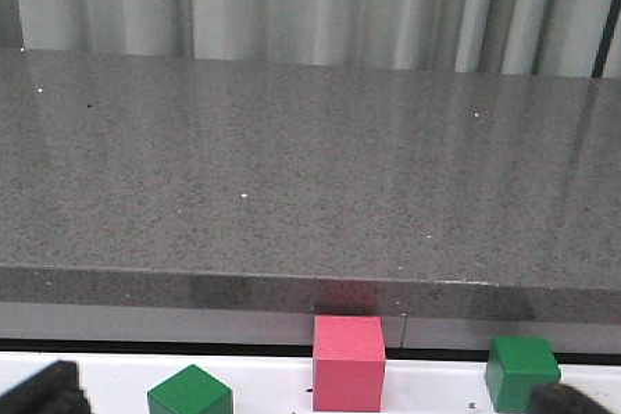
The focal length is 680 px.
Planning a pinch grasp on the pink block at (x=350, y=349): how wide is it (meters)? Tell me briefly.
The estimated width of the pink block at (x=350, y=349) is 0.06 m.
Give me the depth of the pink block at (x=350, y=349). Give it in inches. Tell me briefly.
The pink block at (x=350, y=349) is at a depth of 23 in.
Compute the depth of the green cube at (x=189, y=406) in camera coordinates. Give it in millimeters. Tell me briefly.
In this image, the depth of the green cube at (x=189, y=406) is roughly 526 mm.
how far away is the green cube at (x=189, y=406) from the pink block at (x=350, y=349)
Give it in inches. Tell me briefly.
distance from the pink block at (x=350, y=349) to the green cube at (x=189, y=406) is roughly 6 in
